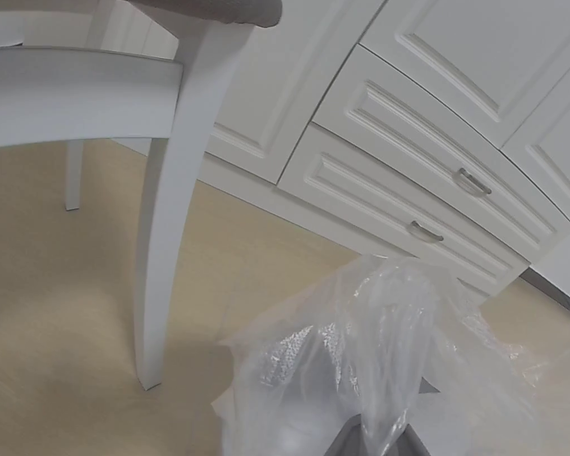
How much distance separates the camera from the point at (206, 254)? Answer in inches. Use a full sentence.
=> The point at (206, 254) sits 23.0 in from the camera.
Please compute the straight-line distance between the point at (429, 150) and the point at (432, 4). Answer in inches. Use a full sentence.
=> The Euclidean distance from the point at (429, 150) to the point at (432, 4) measures 11.9 in.
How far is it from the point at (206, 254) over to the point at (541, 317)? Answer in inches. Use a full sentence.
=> From the point at (206, 254) to the point at (541, 317) it is 62.8 in.
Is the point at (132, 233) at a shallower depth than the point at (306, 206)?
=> Yep.
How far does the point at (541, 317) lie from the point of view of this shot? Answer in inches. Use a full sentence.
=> The point at (541, 317) sits 42.0 in from the camera.
